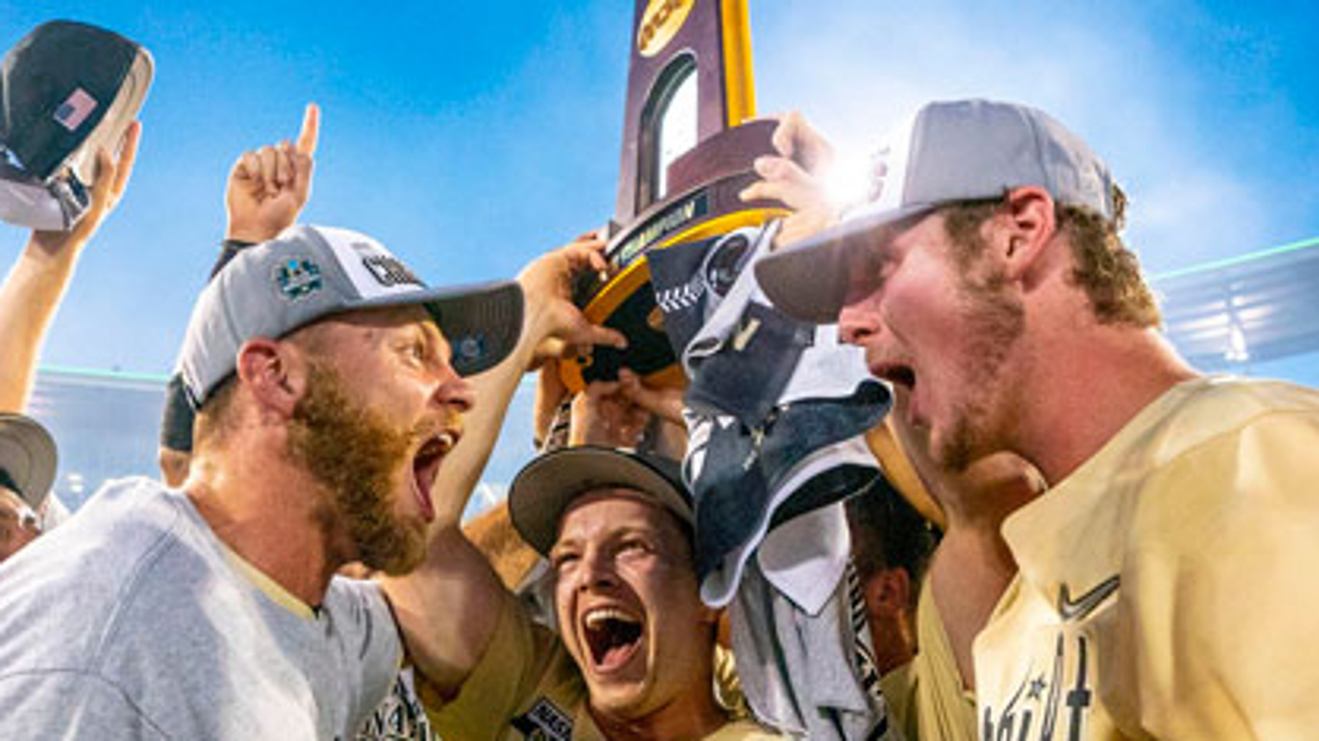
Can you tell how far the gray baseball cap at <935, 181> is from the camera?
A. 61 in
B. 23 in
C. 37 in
C.

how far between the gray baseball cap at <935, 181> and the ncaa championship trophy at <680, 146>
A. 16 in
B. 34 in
B.

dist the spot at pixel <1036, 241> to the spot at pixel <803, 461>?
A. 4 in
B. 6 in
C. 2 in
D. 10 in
D.

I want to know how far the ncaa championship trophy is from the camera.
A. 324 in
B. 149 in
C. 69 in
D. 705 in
C.

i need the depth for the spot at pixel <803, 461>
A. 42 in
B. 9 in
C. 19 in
A.

